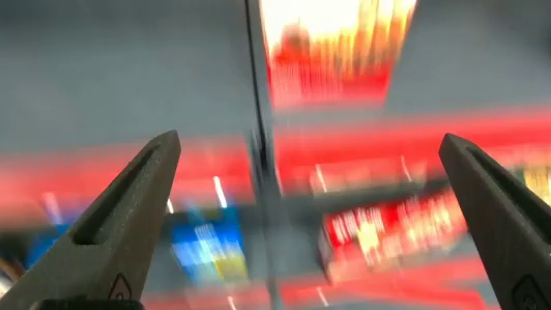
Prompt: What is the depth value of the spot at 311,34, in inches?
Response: 8.5

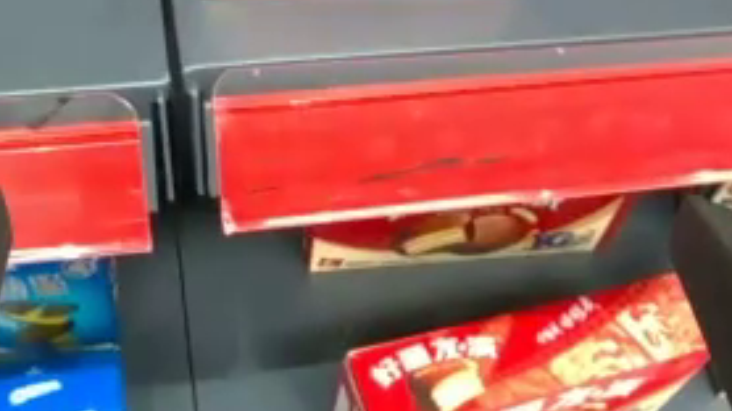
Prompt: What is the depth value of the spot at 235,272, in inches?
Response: 25.6

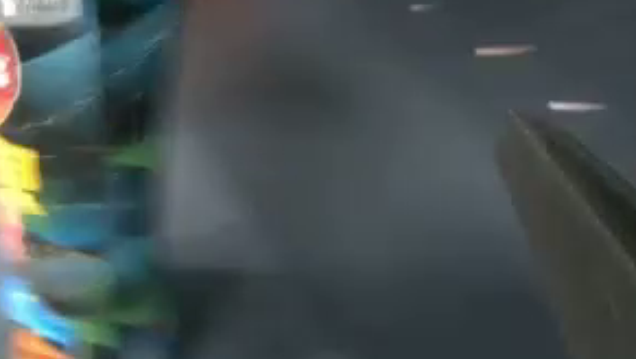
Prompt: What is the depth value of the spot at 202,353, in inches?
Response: 11.7

